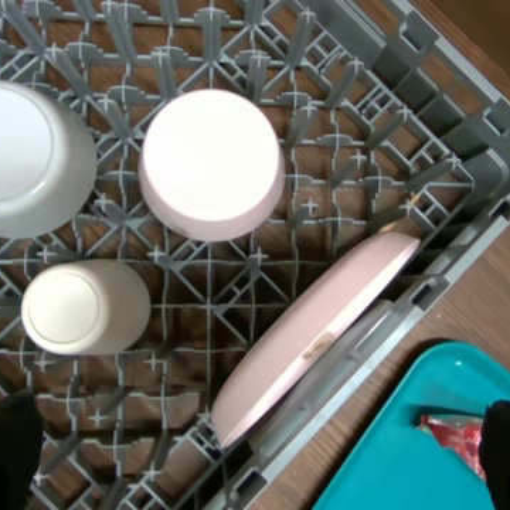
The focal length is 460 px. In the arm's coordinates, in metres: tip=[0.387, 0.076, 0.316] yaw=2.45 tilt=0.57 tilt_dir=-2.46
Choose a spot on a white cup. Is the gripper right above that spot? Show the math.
White cup: at (9, 146)
Going straight down, the gripper lands at: (215, 329)
Offset right in the image ~ -0.147 m
Offset up in the image ~ 0.127 m
Image right, in the arm's axes = (cos(yaw), sin(yaw)) = (cos(2.45), sin(2.45)) = (-0.770, 0.638)
Image up, in the arm's axes = (-sin(yaw), cos(yaw)) = (-0.638, -0.770)
Move = offset right * image right + offset up * image up = -0.147 * (-0.770, 0.638) + 0.127 * (-0.638, -0.770) = (0.032, -0.192) m
New position = tip + move = (0.387, 0.076) + (0.032, -0.192) = (0.419, -0.116) m
Length of the move = sqrt(0.032**2 + (-0.192)**2) = 0.195 m
Lined up (within 0.02 m)? 0.195 >= 0.02, so no
